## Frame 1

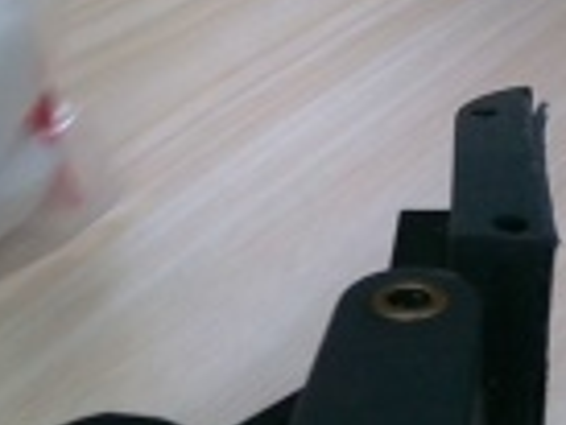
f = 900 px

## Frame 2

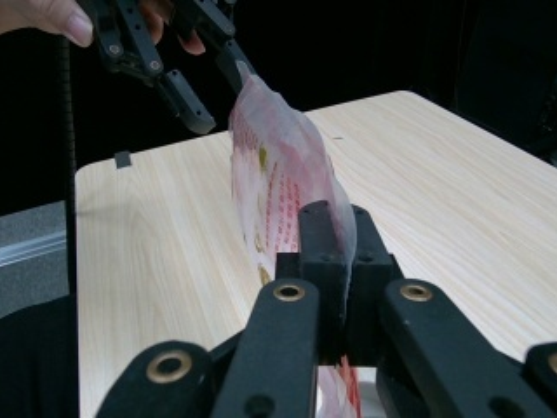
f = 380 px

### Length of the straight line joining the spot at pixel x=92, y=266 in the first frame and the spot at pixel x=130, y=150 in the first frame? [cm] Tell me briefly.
Close to 3.2cm.

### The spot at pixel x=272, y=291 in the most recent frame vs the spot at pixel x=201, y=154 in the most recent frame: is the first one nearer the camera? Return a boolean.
true

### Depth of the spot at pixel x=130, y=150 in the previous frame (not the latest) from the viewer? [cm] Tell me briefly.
It's 22.4cm away.

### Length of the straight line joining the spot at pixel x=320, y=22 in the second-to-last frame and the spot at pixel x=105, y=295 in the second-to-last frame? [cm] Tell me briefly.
Best guess: 9.5cm.

